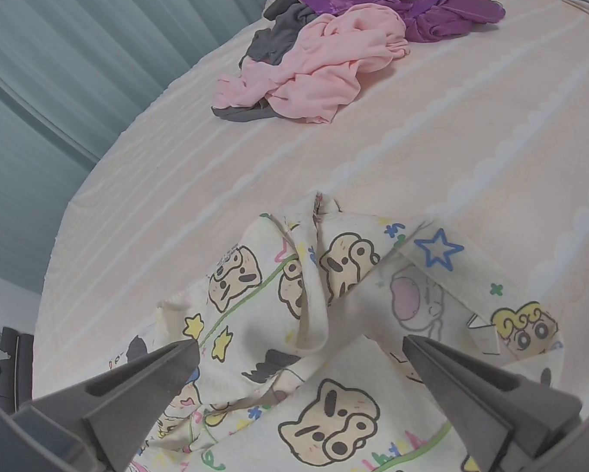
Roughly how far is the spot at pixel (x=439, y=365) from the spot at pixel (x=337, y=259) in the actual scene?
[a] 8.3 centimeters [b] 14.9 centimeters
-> [a]
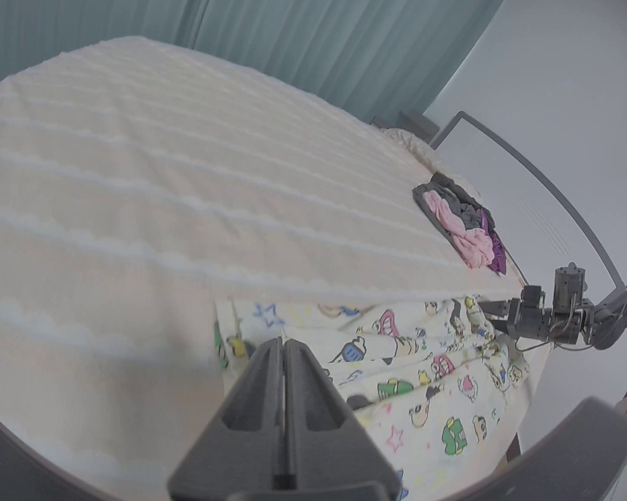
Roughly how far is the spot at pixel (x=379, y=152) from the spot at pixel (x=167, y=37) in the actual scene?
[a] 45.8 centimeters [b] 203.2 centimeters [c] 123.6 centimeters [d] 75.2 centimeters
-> [c]
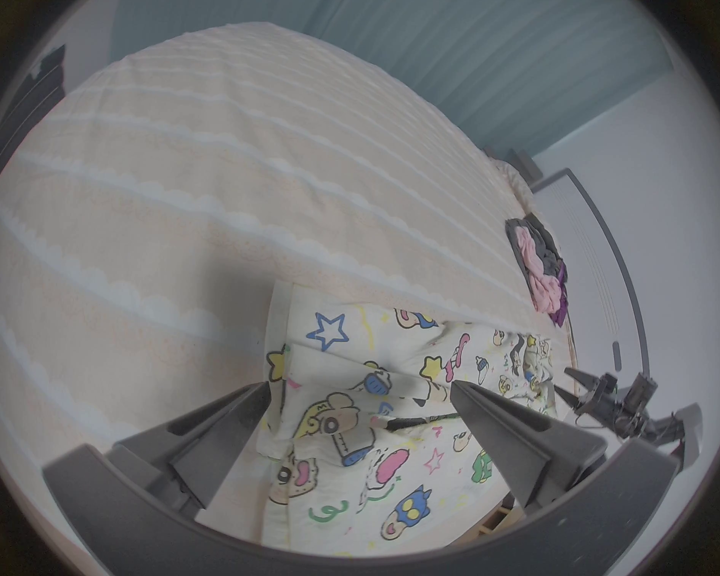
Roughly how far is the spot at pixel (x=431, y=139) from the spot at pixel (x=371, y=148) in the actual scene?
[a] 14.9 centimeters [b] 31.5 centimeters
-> [b]
